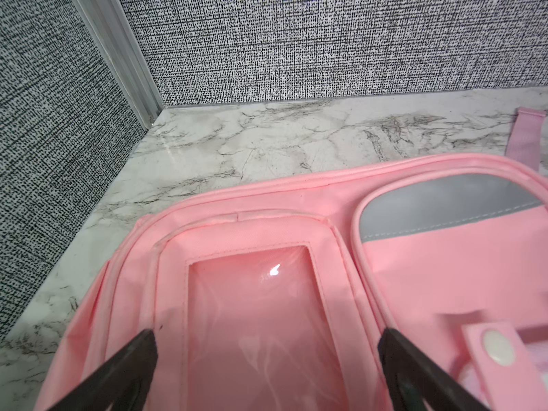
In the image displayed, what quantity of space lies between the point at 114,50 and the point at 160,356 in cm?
42.6

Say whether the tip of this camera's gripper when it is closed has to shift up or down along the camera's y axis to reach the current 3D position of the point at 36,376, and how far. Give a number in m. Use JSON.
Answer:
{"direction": "down", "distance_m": 0.069}

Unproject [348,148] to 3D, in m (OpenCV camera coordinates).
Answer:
(0.097, -0.070, 0.309)

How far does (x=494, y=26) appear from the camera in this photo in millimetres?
346

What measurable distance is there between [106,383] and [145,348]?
0.066 feet

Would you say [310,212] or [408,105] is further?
[408,105]

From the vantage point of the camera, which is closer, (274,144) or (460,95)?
(274,144)

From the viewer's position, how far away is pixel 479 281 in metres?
0.132

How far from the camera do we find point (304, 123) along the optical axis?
1.146 feet

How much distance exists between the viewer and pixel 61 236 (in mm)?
283

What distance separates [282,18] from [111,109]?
11.76 inches

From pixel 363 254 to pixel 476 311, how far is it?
0.058 meters

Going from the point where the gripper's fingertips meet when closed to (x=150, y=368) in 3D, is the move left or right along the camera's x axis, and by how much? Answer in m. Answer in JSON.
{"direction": "left", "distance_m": 0.043}

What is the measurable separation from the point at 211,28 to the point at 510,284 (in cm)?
42.9

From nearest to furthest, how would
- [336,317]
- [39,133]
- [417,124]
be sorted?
1. [336,317]
2. [39,133]
3. [417,124]

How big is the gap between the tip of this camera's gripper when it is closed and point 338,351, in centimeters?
6.0

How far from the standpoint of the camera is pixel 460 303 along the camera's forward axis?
12.8 centimetres

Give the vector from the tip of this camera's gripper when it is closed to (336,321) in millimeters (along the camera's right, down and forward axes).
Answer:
(41, 11, 39)

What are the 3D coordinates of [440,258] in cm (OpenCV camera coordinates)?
(9.7, 2.9, 14.1)

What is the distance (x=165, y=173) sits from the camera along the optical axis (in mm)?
297

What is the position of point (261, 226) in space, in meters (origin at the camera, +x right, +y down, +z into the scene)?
(-0.008, 0.013, 0.145)

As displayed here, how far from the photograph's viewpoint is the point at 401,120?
0.345 meters

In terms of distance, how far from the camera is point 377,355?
0.124 metres

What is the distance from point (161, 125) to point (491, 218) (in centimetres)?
41.9

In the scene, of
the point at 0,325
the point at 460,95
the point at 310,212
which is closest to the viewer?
the point at 310,212

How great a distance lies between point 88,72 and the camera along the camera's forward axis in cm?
31.8
